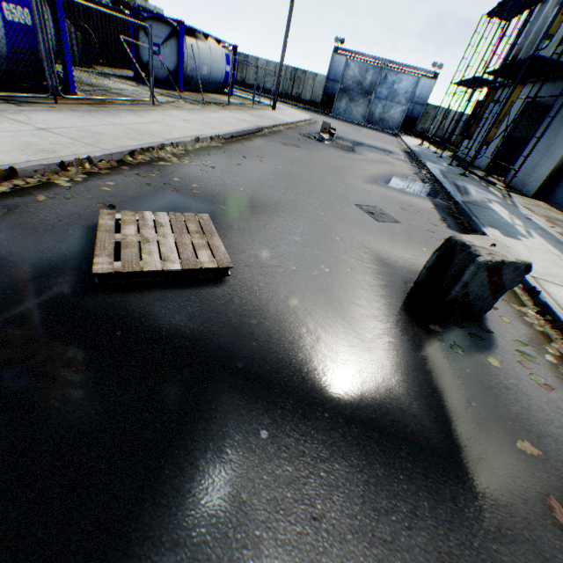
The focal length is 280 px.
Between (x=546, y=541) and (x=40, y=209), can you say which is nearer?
(x=546, y=541)

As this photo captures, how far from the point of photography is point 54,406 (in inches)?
68.4

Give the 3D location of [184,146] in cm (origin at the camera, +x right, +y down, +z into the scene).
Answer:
(-247, -343, 715)

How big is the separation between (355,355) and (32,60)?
10337 mm

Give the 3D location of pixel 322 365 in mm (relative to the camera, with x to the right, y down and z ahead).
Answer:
(360, 739, 2477)

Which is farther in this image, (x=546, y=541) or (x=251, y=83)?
(x=251, y=83)

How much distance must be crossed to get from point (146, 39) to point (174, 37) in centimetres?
160

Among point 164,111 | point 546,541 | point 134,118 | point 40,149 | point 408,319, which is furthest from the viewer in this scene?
point 164,111

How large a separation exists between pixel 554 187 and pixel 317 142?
34.4 feet

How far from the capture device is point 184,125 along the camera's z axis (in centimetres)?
859

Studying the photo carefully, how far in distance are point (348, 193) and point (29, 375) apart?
6.97 m

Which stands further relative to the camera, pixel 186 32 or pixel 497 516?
pixel 186 32

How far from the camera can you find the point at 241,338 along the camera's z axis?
2.52 m

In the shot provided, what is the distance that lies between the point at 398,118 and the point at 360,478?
39.0 metres

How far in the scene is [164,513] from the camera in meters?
1.45

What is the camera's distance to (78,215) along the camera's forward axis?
354 centimetres

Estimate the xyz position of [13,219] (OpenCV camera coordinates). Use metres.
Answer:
(-3.03, -0.70, 3.18)

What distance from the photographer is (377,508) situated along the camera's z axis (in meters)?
1.69

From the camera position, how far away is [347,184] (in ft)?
26.3

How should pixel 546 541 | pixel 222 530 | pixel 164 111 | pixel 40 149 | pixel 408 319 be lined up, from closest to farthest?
pixel 222 530
pixel 546 541
pixel 408 319
pixel 40 149
pixel 164 111

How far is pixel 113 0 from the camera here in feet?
137

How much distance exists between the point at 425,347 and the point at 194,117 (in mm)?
10805

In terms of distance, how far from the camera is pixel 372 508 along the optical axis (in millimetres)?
1682
